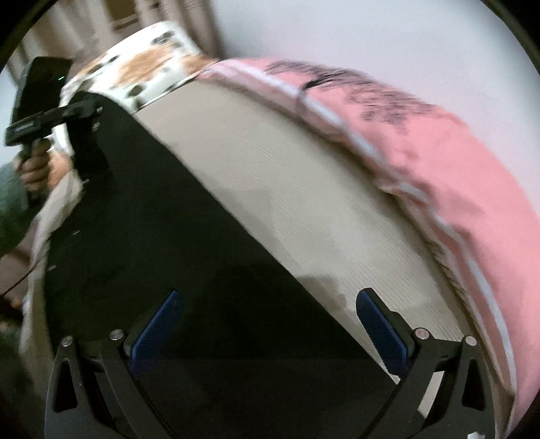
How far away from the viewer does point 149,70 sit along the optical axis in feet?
1.189

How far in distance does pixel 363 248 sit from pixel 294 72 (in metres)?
0.220

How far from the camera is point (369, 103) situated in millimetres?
140

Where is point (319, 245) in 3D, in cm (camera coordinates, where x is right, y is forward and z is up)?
(4.3, 17.0, -1.5)

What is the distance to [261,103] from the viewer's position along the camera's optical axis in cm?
27.4

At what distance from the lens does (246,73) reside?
258 millimetres

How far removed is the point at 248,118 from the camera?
26.4cm

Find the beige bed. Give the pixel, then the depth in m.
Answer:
(287, 189), 0.199 m

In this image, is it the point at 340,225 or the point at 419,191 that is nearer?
the point at 419,191

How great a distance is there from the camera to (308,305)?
0.140 m

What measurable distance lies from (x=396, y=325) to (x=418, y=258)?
0.112 metres

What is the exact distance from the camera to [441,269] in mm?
138

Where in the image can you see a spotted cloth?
(145, 64)

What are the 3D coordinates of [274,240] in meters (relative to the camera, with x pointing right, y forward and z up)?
(0.006, 0.178, -0.010)

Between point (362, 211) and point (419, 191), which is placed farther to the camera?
point (362, 211)

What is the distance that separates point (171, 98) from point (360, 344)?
0.546 meters

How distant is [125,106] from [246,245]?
520 mm

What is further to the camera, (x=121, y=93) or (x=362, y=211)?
(x=121, y=93)

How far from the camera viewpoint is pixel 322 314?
0.445ft
